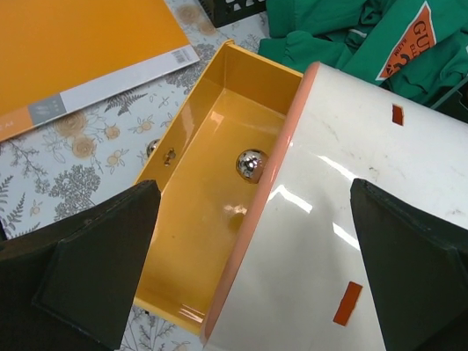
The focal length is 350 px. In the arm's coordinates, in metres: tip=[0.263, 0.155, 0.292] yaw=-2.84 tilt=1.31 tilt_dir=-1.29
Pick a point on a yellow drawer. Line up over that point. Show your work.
Yellow drawer: pixel (234, 111)
Where the gripper would land: (249, 206)
Gap right in the image ≈ -0.009 m
Gap up in the image ≈ 0.137 m
Image right, in the arm's axes = (cos(yaw), sin(yaw)) = (cos(-2.84), sin(-2.84)) = (-0.955, -0.297)
Image up, in the arm's axes = (-sin(yaw), cos(yaw)) = (0.297, -0.955)
Move = gap right × image right + gap up × image up = -0.009 × (-0.955, -0.297) + 0.137 × (0.297, -0.955) = (0.049, -0.128) m
New position = tip + move = (0.263, 0.155) + (0.049, -0.128) = (0.312, 0.027) m
Distance to move = √(0.049² + (-0.128)²) = 0.137 m
Lined up already (within 0.02 m)? 0.137 ≥ 0.02, so no
